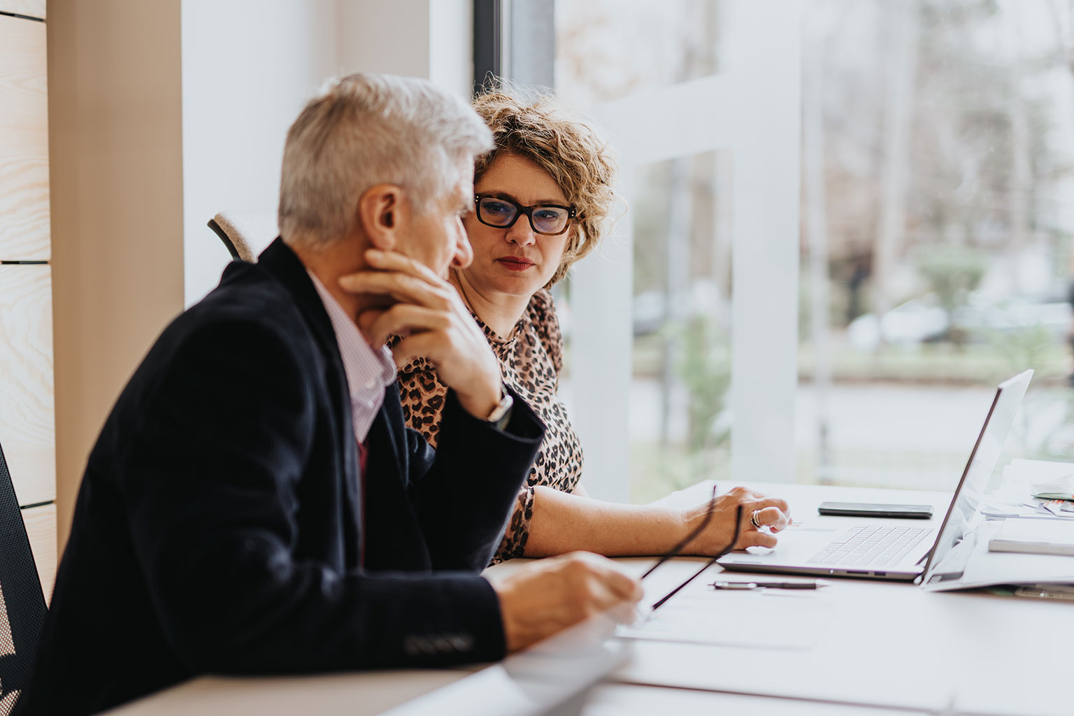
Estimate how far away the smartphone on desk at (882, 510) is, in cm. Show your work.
Opposite edges: (818, 508), (932, 512)
True size ≈ 19.7 cm
Apparent size = sqrt((932 - 818)^2 + (512 - 508)^2) = 114 px
Focal length ≈ 960 px
Depth = focal length * true size / apparent size = 960 * 19.7 / 114 = 165.9 cm
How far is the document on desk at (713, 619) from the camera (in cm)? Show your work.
Opposite edges: (623, 627), (825, 630)
True size ≈ 22.6 cm
Apparent size = sqrt((825 - 623)^2 + (630 - 627)^2) = 202 px
Depth = focal length * true size / apparent size = 960 * 22.6 / 202 = 107.4 cm
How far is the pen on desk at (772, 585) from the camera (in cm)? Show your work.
Opposite edges: (712, 585), (819, 585)
True size ≈ 13.7 cm
Apparent size = 819 - 712 = 107 px
Depth = focal length * true size / apparent size = 960 * 13.7 / 107 = 122.9 cm
